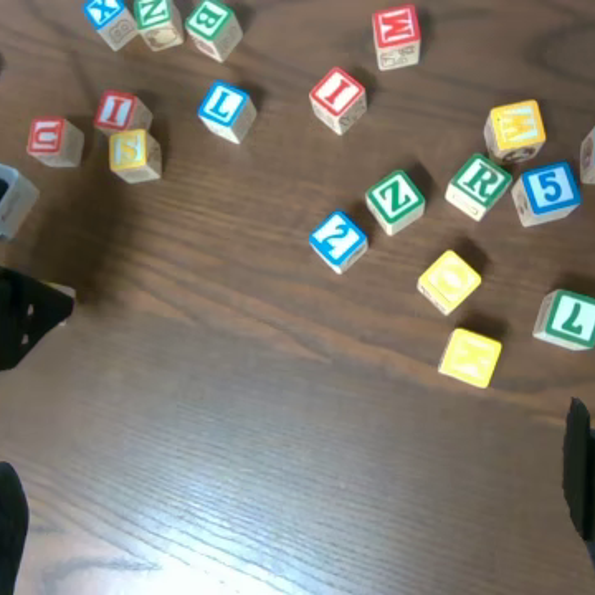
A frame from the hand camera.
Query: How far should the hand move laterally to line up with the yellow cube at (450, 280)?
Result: 11.1 cm to the right
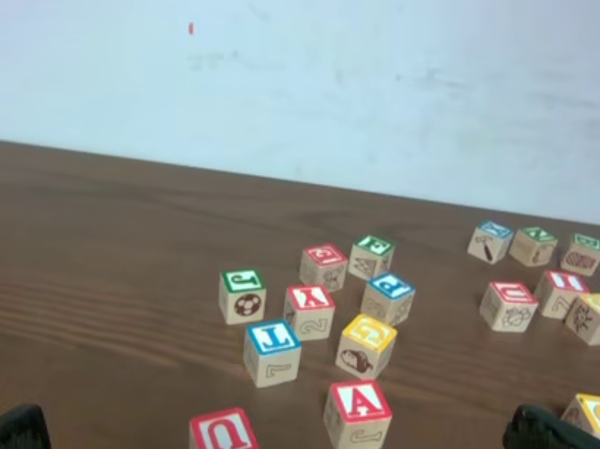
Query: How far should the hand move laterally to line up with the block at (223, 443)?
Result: 2.6 cm to the left
